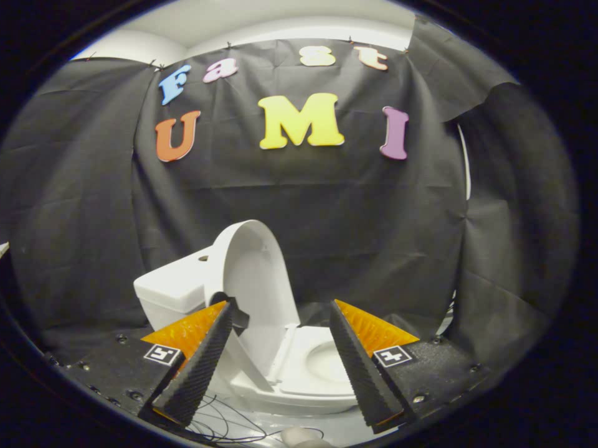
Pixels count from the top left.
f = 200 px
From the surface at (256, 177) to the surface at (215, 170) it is 24 centimetres.
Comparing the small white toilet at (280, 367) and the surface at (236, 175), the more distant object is the surface at (236, 175).
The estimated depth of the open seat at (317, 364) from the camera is 44 centimetres.
